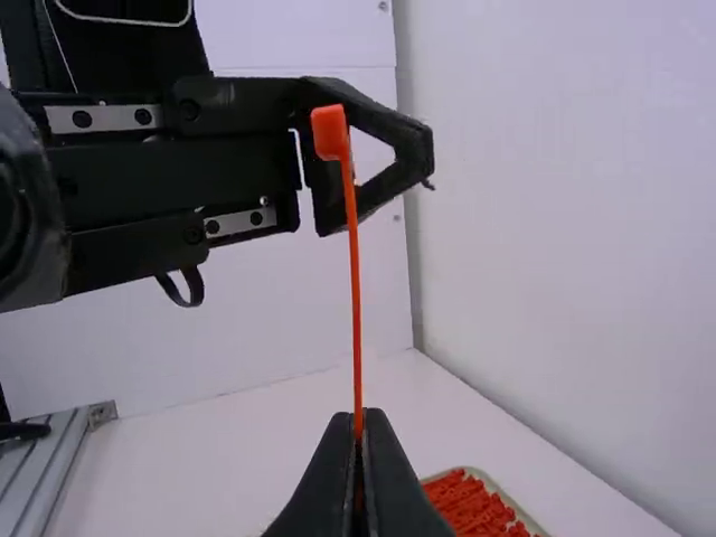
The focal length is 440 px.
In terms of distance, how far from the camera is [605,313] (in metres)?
0.550

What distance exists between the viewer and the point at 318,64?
0.822 m

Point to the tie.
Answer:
[354, 291]

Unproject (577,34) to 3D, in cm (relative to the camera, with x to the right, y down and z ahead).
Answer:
(26.7, -29.3, 53.0)

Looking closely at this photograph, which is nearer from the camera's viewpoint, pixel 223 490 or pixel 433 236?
pixel 223 490

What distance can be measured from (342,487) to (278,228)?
154 millimetres

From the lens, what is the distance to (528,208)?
2.135ft

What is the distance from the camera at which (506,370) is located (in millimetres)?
752

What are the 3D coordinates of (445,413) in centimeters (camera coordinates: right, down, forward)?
(14.6, 23.6, 74.1)

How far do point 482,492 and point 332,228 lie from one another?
1.591 feet

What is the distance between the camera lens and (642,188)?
0.483m

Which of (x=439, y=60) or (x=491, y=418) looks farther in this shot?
(x=439, y=60)

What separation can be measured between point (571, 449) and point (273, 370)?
553 millimetres

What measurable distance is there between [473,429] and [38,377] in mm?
738

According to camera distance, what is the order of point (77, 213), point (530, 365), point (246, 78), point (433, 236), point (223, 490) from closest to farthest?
point (77, 213)
point (246, 78)
point (223, 490)
point (530, 365)
point (433, 236)

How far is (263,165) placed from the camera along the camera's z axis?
0.190 m

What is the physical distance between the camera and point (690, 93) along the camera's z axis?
425 mm

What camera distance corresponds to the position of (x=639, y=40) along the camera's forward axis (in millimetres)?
463
